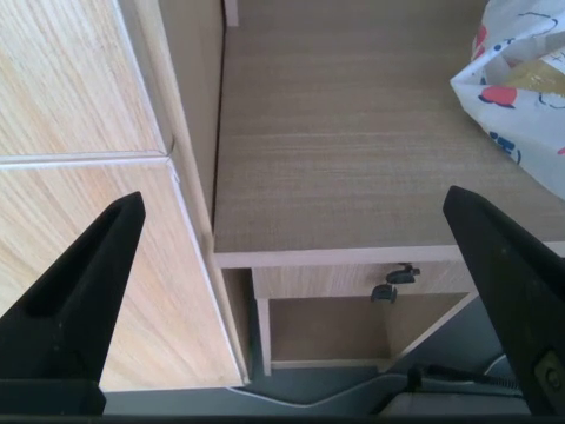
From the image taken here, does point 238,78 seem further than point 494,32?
Yes

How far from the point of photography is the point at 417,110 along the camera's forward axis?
0.423 meters

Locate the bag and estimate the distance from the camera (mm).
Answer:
[551, 83], 367 mm

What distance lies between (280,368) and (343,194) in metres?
0.663

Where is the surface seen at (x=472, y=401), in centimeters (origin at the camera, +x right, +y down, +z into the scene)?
(43.3, 43.3, 90.6)

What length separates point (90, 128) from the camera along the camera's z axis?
207 millimetres

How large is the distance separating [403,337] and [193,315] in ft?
1.572

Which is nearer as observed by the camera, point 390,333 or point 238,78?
point 238,78

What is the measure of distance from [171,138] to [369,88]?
28.0 centimetres

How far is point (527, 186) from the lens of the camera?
0.370 metres

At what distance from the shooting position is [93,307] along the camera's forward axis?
9.1 cm

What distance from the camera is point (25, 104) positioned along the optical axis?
7.47 inches

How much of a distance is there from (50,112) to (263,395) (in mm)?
845

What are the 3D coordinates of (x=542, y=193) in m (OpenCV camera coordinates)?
(0.234, -0.016, 0.366)

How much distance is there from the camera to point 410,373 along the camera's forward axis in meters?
0.933

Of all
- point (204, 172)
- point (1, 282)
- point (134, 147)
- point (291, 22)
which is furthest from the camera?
point (291, 22)

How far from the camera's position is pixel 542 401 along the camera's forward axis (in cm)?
8.8

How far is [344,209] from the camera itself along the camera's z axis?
34.8 centimetres
